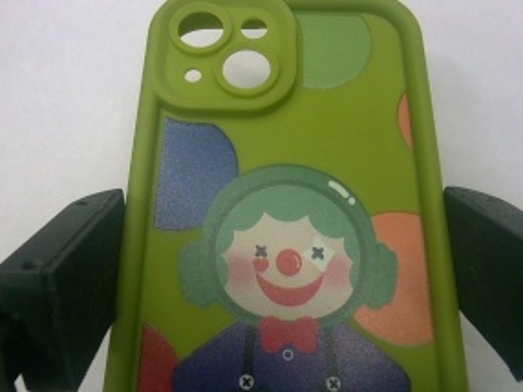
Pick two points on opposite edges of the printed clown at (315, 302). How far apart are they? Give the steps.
True span ≈ 3.9 cm
Edges: (191, 302), (388, 302)
Span in the image = 388 - 191 = 197 px
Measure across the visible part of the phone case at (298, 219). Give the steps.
True span ≈ 6.6 cm
Edges: (127, 219), (443, 219)
Span in the image = 443 - 127 = 316 px
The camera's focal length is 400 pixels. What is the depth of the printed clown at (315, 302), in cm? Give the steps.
Distance = focal length × true span / span in the image = 400 × 3.9 / 197 = 7.9 cm
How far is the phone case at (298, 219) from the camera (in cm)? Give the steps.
Distance = focal length × true span / span in the image = 400 × 6.6 / 316 = 8.4 cm
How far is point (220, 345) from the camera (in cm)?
7.7
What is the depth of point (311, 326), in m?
0.077
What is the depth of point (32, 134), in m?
0.160
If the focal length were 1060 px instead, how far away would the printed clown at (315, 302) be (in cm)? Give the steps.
Distance = focal length × true span / span in the image = 1060 × 3.9 / 197 = 21.0 cm
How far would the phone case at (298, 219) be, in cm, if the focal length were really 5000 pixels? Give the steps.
Distance = focal length × true span / span in the image = 5000 × 6.6 / 316 = 104.4 cm
